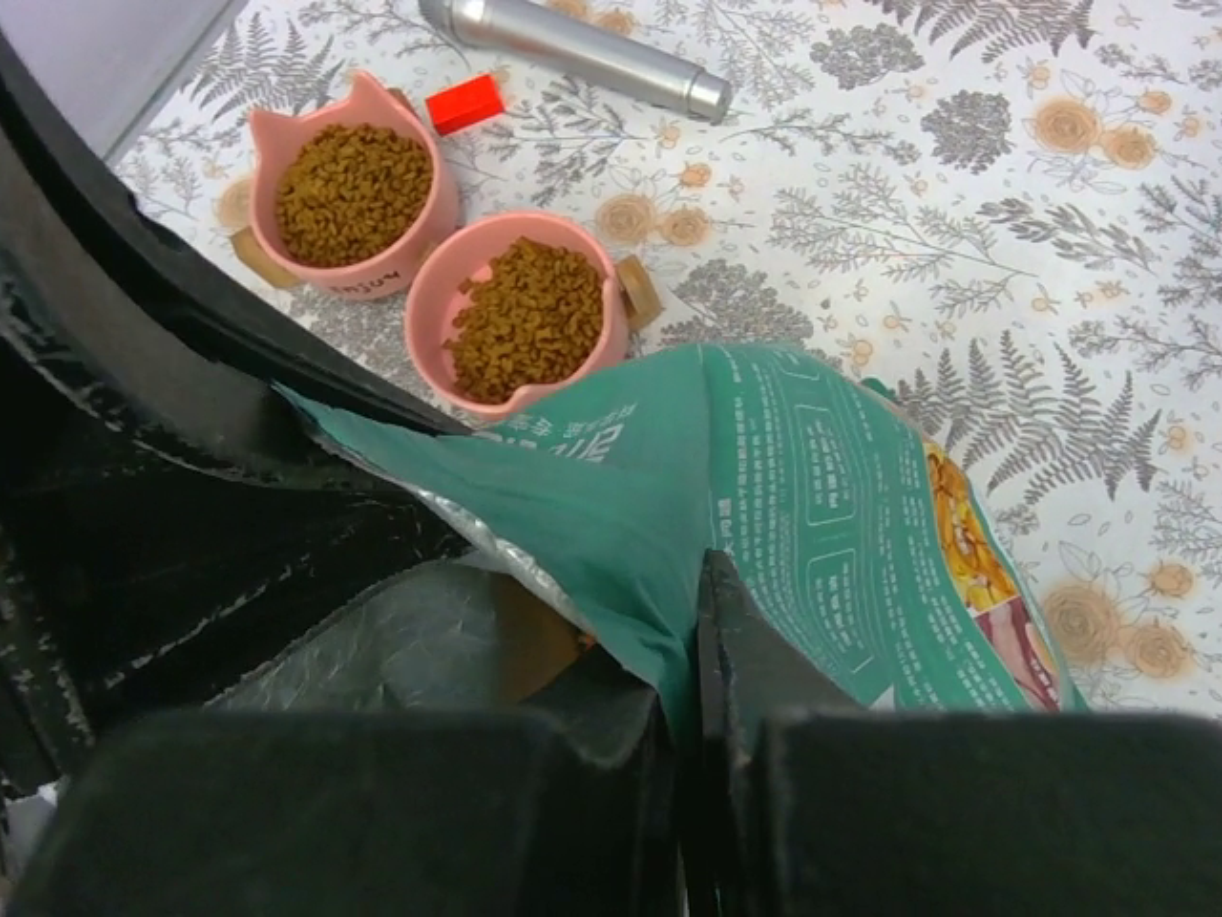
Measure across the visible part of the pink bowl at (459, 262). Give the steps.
Physical span: about 12.9 cm
Opposite edges: (411, 358), (610, 261)
Span in the image = sqrt((610 - 411)^2 + (358 - 261)^2) = 221 px
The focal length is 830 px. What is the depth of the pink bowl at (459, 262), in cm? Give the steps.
Distance from the camera = focal length * physical span / span in the image = 830 * 12.9 / 221 = 48.4 cm
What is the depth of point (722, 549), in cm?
15.2
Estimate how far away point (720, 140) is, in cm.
55.3
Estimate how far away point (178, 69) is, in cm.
64.7
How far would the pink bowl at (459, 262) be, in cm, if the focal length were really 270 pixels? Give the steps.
Distance from the camera = focal length * physical span / span in the image = 270 * 12.9 / 221 = 15.8 cm
